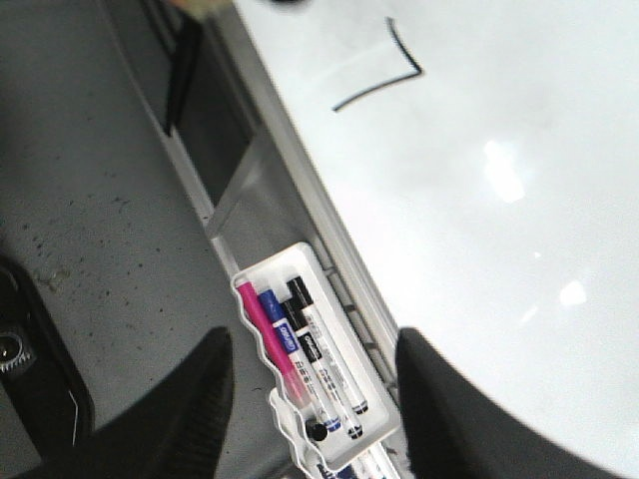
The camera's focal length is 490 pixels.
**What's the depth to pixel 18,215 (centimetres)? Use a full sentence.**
The z-distance from the camera to pixel 18,215 is 102.8 centimetres.

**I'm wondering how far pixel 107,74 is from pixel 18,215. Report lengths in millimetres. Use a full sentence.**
Pixel 18,215 and pixel 107,74 are 390 millimetres apart.

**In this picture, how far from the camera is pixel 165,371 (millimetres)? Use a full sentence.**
Relative to the camera, pixel 165,371 sits at a depth of 1040 millimetres.

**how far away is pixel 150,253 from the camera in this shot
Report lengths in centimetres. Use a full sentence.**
From the lens, pixel 150,253 is about 109.7 centimetres away.

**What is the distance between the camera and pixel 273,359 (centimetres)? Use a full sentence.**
Along the camera's viewing axis, pixel 273,359 is 45.1 centimetres out.

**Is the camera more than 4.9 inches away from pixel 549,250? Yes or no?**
Yes.

